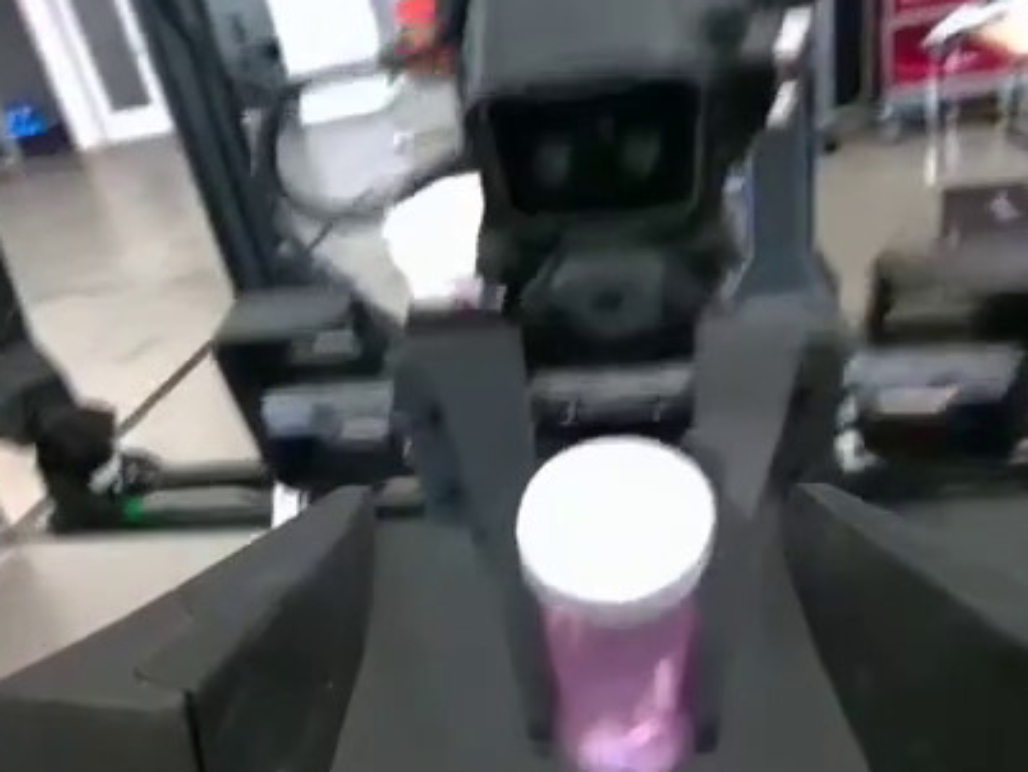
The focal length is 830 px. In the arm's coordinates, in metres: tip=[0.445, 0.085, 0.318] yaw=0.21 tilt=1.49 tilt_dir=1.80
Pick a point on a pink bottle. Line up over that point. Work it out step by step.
Pink bottle: at (609, 614)
Where the gripper would land: (592, 580)
Gap right in the image ≈ 0.002 m
Gap up in the image ≈ -0.004 m
Image right, in the arm's axes = (cos(yaw), sin(yaw)) = (cos(0.21), sin(0.21)) = (0.978, 0.208)
Image up, in the arm's axes = (-sin(yaw), cos(yaw)) = (-0.208, 0.978)
Move = gap right * image right + gap up * image up = 0.002 * (0.978, 0.208) + (-0.004) * (-0.208, 0.978) = (0.003, -0.003) m
Goal = tip + move = (0.445, 0.085) + (0.003, -0.003) = (0.448, 0.082) m
Distance to move = sqrt(0.003^2 + (-0.003)^2) = 0.004 m
Lined up already (within 0.02 m)? 0.004 < 0.02, so yes
